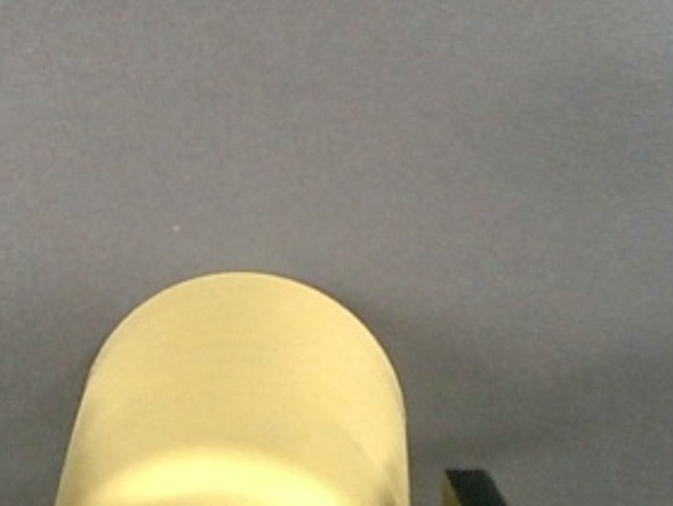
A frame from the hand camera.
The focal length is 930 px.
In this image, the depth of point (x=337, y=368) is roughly 7 in.
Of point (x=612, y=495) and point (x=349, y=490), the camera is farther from point (x=612, y=495).
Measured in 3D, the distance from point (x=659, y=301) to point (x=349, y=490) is 4 in.
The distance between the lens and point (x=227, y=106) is 8 in.
